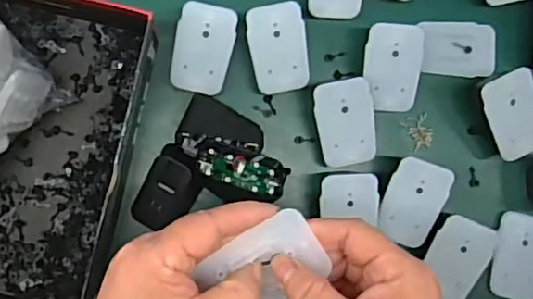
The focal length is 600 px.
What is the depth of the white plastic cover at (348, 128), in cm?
47.9
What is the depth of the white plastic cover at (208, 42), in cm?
47.9
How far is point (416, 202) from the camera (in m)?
0.473
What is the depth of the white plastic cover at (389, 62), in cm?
48.4
